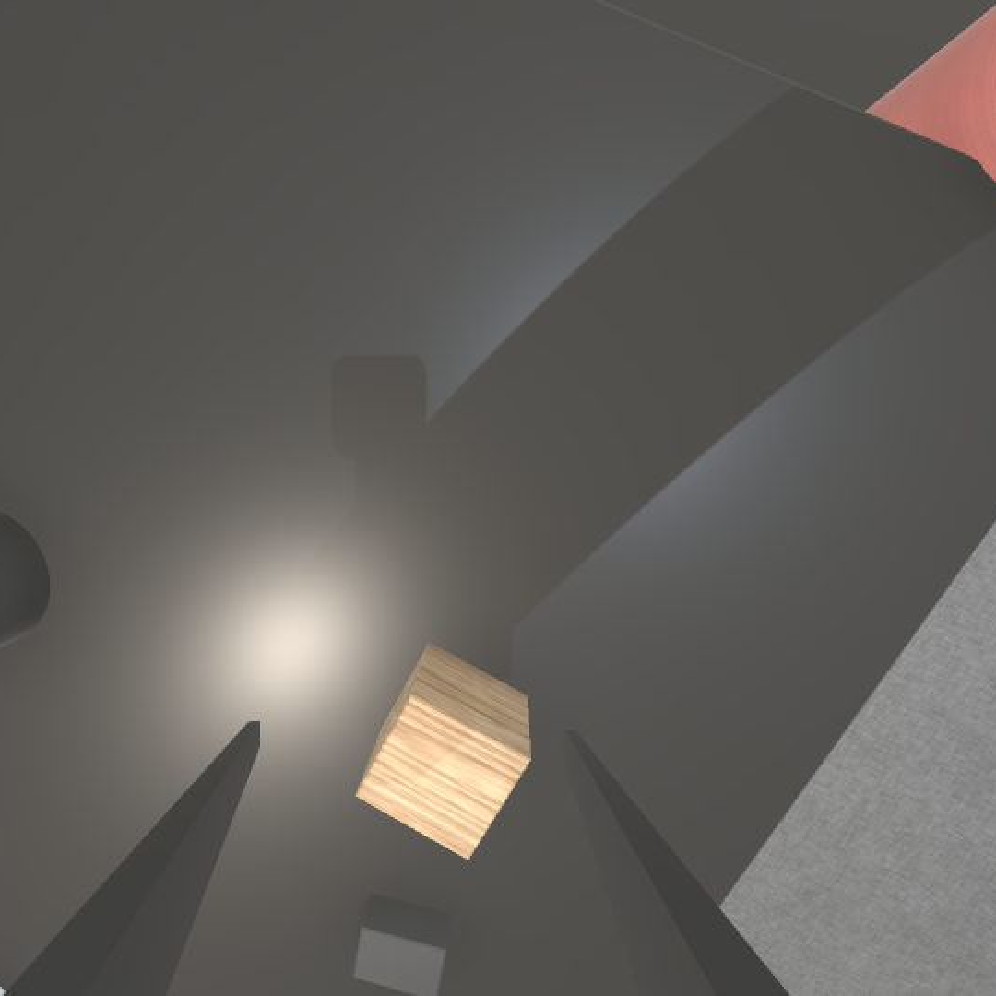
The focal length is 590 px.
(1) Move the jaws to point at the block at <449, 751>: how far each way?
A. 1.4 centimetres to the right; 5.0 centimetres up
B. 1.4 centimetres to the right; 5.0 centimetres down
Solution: B
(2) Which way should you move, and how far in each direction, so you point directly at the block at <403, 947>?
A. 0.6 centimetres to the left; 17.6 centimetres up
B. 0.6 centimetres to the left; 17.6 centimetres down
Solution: B
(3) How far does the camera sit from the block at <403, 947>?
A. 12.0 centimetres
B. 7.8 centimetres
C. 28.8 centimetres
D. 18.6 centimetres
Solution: C
